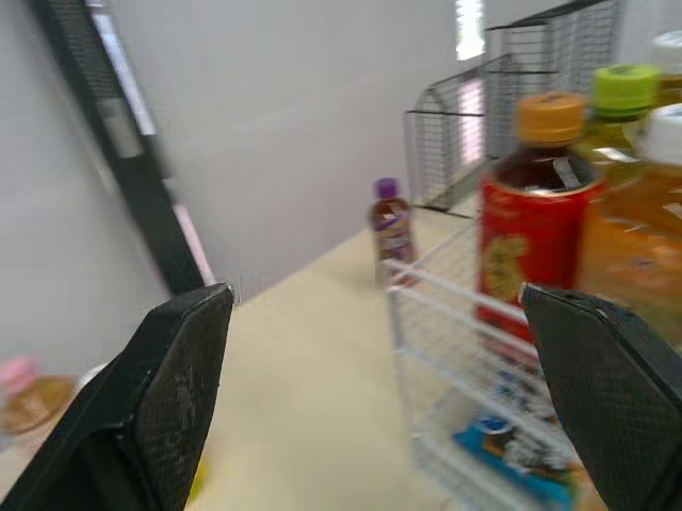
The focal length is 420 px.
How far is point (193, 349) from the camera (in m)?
0.07
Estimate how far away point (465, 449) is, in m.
0.35
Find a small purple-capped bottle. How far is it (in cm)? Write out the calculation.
Pixel: (391, 228)
Edges: (373, 232), (412, 227)
Apparent size = √((412 − 373)² + (232 − 227)²) = 39 px
Real size ≈ 5.1 cm
Depth = focal length × real size / apparent size = 420 × 5.1 / 39 = 54.9 cm
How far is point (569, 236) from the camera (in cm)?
22.4
